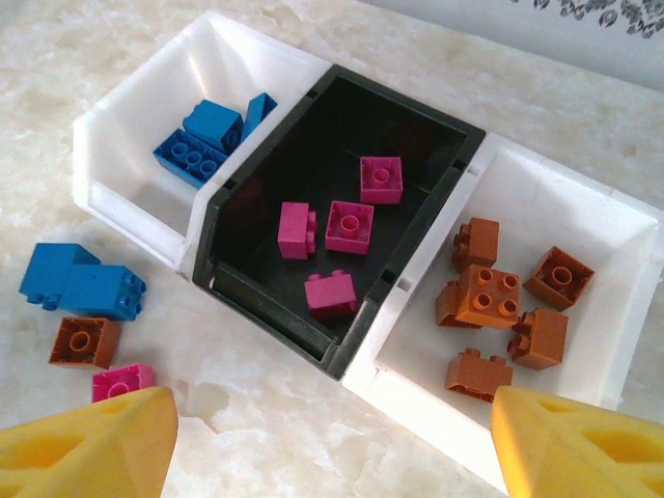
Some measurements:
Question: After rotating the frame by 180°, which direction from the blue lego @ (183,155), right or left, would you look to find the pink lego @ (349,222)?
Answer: left

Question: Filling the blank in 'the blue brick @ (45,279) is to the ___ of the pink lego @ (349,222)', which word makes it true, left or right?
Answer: left

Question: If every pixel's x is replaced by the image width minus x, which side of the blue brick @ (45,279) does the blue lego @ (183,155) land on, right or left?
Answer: left

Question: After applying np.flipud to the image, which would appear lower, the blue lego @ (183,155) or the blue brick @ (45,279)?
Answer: the blue lego

